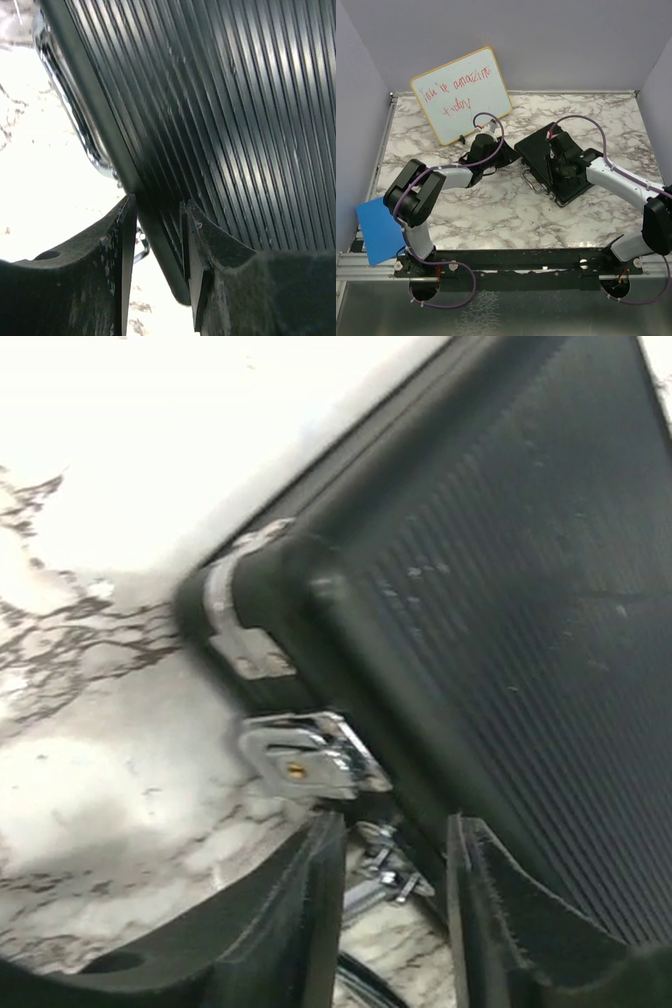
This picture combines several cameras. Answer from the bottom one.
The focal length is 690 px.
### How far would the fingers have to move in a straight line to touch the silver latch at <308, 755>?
1.5 in in a straight line.

